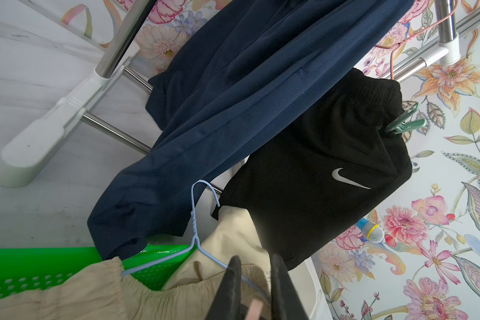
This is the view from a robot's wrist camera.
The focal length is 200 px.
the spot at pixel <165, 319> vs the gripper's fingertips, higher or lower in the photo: Lower.
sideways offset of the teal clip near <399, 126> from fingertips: Right 22.6 cm.
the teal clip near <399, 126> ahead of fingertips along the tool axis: 23.7 cm.
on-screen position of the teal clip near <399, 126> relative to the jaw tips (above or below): Above.
